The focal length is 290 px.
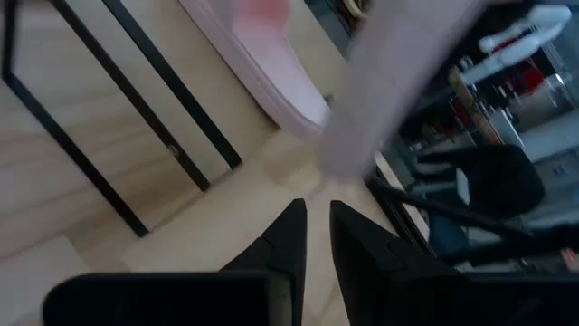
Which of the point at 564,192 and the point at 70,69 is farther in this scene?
the point at 564,192

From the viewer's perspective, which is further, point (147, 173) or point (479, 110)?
point (479, 110)

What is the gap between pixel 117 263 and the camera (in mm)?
275

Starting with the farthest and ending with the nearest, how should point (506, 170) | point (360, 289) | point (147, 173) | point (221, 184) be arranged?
point (506, 170)
point (221, 184)
point (147, 173)
point (360, 289)

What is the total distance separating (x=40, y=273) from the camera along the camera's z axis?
0.236m

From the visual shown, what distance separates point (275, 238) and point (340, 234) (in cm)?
2.5

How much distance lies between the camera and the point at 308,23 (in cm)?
48.3

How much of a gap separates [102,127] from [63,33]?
124 millimetres

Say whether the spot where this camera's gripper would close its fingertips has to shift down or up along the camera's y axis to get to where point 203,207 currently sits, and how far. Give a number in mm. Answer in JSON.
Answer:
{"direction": "down", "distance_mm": 33}

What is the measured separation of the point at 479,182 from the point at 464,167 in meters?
0.146

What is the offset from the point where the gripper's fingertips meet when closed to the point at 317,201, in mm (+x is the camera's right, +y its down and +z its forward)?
(37, 46, 430)

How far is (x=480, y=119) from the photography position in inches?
88.51

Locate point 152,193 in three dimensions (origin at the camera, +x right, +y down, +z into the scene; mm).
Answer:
(-157, 31, 329)

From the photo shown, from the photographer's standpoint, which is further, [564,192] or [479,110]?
[564,192]

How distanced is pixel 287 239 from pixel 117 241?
275 millimetres

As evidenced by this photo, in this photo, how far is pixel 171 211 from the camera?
1.101ft

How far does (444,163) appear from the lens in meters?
2.307

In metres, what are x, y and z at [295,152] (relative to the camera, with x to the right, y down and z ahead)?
(0.007, -0.025, 0.556)

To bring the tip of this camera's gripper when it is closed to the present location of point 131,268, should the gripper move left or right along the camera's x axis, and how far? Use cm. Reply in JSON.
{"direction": "left", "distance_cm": 16.5}

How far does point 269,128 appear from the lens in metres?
0.295

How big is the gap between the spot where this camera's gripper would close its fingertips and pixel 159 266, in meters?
0.256

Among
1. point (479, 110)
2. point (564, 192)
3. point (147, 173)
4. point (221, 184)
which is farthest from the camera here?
point (564, 192)

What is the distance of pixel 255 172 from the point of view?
1.507 feet

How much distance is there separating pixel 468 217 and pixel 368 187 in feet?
0.715

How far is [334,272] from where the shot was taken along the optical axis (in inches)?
19.25

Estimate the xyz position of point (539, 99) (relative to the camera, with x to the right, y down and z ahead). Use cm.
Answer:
(317.8, -85.5, 371.2)

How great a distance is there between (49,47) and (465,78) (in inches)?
106.43
